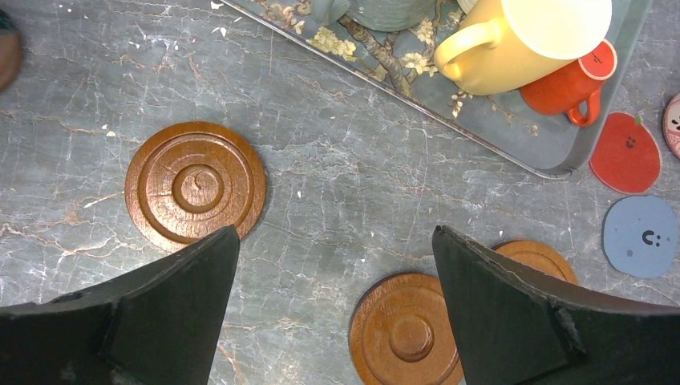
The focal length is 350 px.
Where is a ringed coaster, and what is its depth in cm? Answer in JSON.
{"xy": [196, 186], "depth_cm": 28.3}
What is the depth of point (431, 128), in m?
0.32
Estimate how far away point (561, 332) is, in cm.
6.4
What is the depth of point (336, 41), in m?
0.31
